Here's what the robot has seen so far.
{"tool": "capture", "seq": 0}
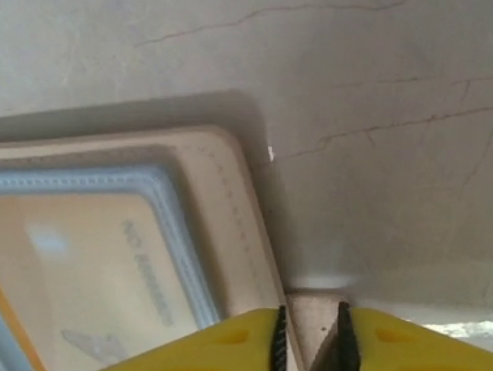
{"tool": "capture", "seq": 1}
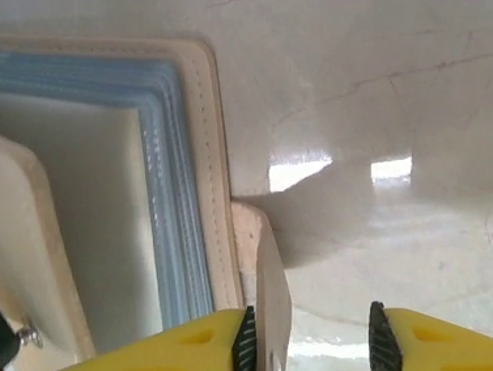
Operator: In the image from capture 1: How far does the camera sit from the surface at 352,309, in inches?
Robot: 5.3 inches.
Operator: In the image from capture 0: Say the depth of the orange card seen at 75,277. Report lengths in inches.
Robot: 4.6 inches.
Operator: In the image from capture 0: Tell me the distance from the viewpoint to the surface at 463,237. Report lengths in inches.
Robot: 3.4 inches.
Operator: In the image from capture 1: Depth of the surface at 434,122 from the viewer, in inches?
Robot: 4.0 inches.
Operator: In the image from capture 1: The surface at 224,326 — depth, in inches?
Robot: 3.3 inches.
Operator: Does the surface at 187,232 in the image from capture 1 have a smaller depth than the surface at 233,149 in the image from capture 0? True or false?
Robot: False.
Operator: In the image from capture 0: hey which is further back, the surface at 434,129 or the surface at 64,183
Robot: The surface at 64,183.
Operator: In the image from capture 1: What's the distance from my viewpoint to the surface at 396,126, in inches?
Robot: 4.1 inches.
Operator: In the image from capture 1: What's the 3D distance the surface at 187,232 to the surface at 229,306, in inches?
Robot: 1.0 inches.
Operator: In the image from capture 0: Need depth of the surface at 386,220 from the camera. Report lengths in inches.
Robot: 3.5 inches.
